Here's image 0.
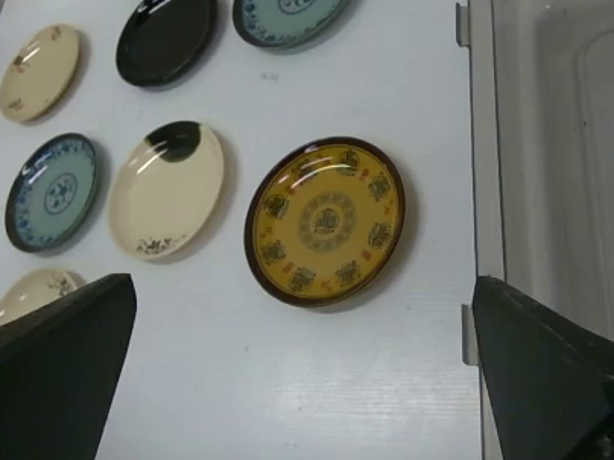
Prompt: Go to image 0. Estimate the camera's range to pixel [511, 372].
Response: about 4.7 inches

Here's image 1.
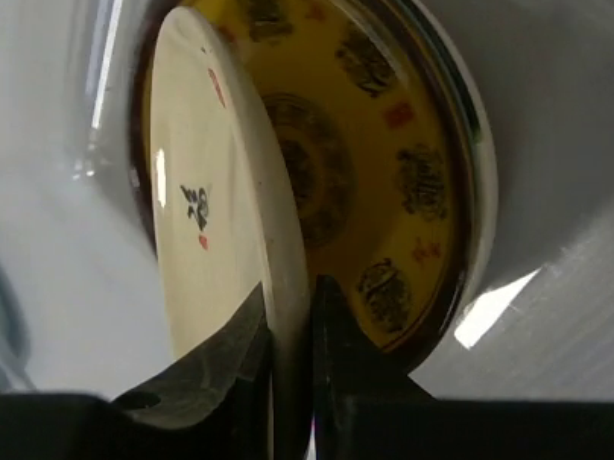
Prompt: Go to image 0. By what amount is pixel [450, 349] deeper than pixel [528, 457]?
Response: about 12.4 inches

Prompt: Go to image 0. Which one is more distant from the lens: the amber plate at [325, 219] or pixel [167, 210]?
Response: pixel [167, 210]

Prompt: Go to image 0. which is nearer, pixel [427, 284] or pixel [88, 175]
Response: pixel [427, 284]

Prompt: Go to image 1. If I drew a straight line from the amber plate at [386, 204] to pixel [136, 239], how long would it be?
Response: about 7.9 inches

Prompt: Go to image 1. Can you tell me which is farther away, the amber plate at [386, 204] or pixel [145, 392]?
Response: the amber plate at [386, 204]

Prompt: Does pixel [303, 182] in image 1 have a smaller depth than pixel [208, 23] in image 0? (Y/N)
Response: Y

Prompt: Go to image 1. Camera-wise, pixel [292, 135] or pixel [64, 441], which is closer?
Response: pixel [64, 441]

